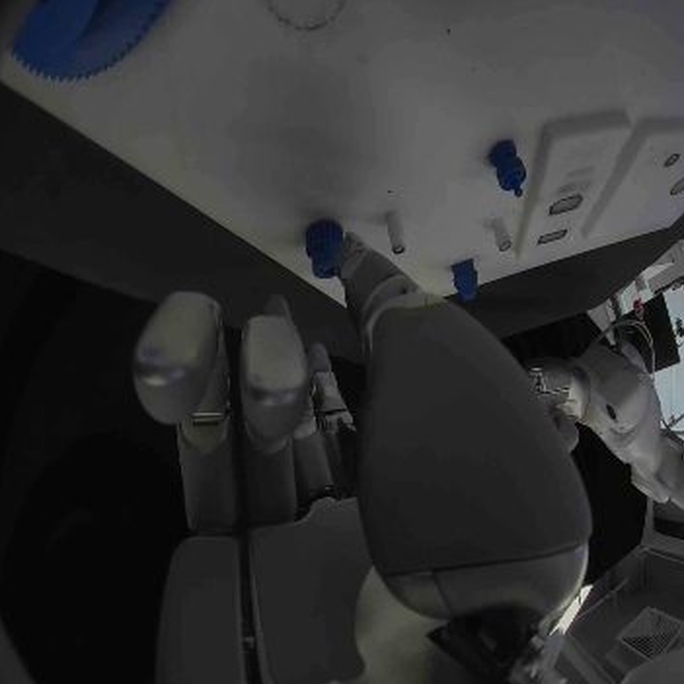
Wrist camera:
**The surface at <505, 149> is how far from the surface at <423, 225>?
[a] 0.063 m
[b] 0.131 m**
[a]

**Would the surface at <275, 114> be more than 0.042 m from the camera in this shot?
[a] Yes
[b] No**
[a]

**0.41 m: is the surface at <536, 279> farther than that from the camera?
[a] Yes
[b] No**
[b]

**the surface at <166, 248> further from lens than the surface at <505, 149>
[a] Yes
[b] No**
[a]

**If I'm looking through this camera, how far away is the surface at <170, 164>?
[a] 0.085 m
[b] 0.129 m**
[a]

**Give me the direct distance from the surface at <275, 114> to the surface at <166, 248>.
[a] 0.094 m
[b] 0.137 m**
[a]

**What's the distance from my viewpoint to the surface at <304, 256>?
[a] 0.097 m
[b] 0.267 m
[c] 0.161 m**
[c]

